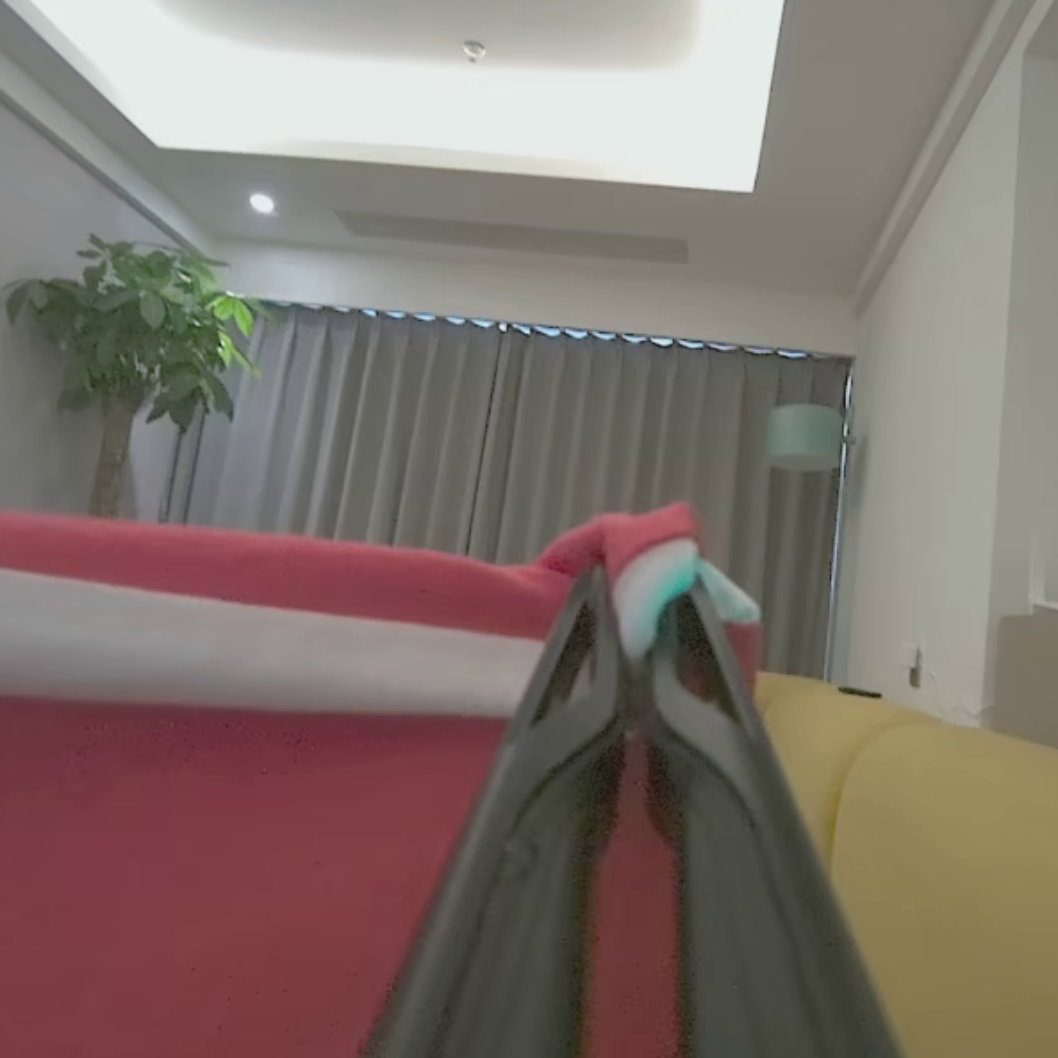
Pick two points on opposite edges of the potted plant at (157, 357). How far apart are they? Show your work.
Physical size ≈ 75.3 cm
Endpoints: (61, 398), (255, 316)
Apparent size = √((255 - 61)² + (398 - 316)²) = 211 px
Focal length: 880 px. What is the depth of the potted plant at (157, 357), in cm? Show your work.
Distance = focal length × physical size / apparent size = 880 × 75.3 / 211 = 314.0 cm
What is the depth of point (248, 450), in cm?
393.2
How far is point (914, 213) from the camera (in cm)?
288.8
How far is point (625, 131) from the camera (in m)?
3.086
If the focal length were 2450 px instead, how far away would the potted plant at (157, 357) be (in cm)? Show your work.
Distance = focal length × physical size / apparent size = 2450 × 75.3 / 211 = 874.3 cm
